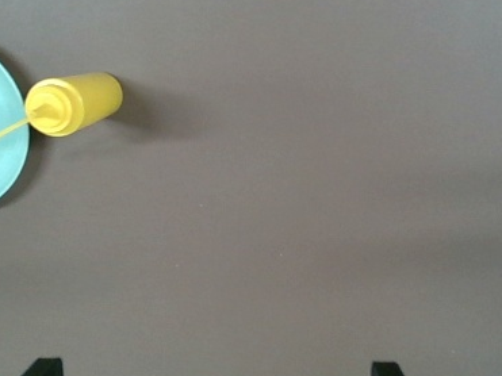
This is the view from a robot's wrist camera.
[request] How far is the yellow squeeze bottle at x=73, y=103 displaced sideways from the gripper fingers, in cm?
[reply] 13.6 cm to the left, approximately.
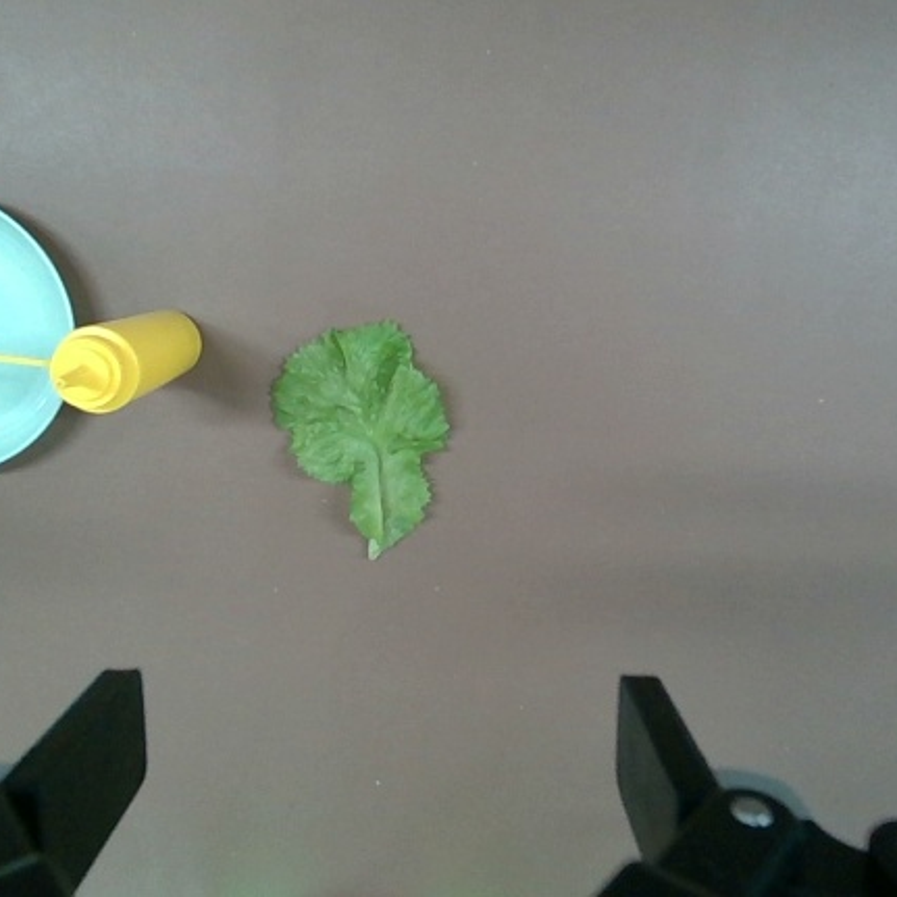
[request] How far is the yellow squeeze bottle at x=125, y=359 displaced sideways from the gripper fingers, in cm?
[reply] 15.7 cm to the left, approximately.
